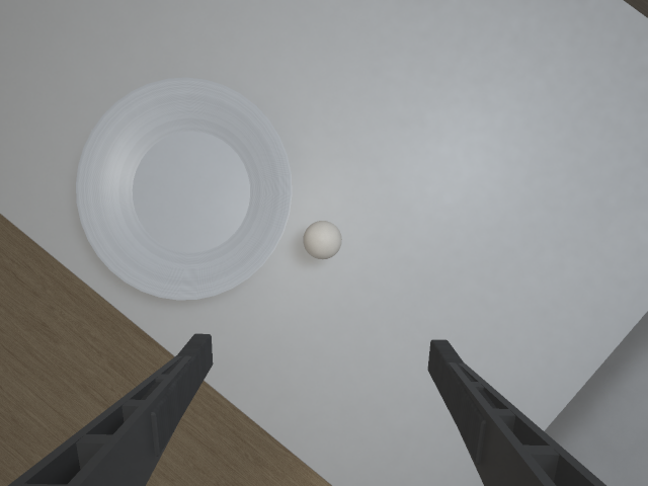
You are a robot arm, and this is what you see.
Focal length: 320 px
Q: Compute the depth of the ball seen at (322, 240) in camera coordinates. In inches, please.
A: 13.1 inches
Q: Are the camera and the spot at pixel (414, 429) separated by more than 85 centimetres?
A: no
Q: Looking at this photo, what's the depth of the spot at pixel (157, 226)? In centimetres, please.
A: 38.2 centimetres
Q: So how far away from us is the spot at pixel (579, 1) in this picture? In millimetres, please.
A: 355 millimetres
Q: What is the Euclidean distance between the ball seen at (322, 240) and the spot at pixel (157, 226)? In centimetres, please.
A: 20.3 centimetres
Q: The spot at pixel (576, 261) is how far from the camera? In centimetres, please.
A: 36.1 centimetres
